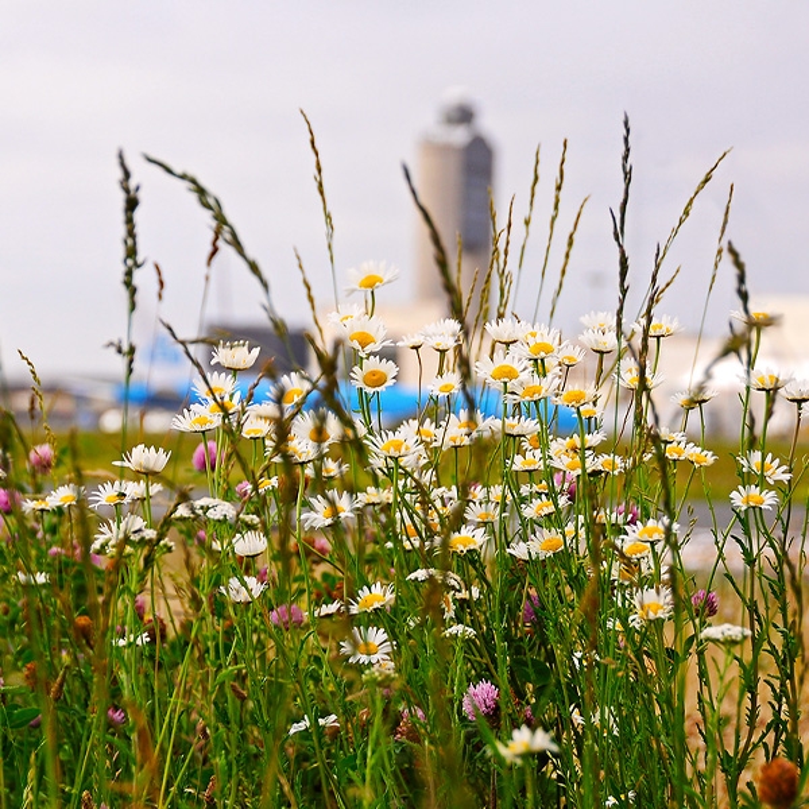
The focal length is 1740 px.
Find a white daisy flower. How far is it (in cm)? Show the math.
Pixel: (144, 460)
Opposite edges: (112, 461), (170, 456)
Apparent size = sqrt((170 - 112)^2 + (461 - 456)^2) = 58 px
True size: about 4.8 cm
Depth = focal length * true size / apparent size = 1740 * 4.8 / 58 = 144.0 cm
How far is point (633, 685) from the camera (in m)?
1.436
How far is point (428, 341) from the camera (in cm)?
145.2
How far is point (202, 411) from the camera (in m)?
1.442
